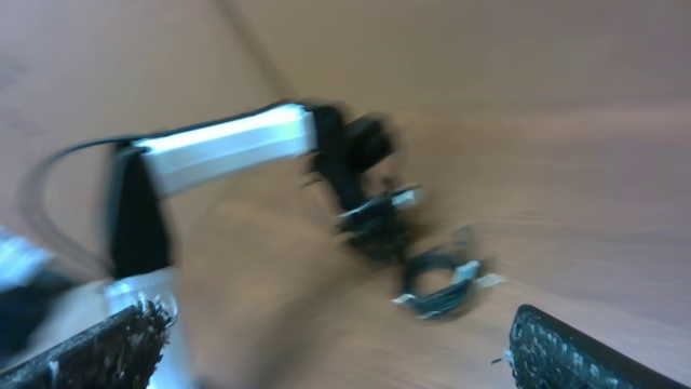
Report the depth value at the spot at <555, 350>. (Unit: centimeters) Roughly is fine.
8 centimeters
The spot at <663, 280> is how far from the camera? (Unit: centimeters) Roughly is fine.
41 centimeters
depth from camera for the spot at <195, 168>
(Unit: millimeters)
368 millimeters
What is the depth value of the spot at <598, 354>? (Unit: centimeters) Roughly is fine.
7 centimeters
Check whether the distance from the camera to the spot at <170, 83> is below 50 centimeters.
nope
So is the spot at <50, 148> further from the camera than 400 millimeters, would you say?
yep
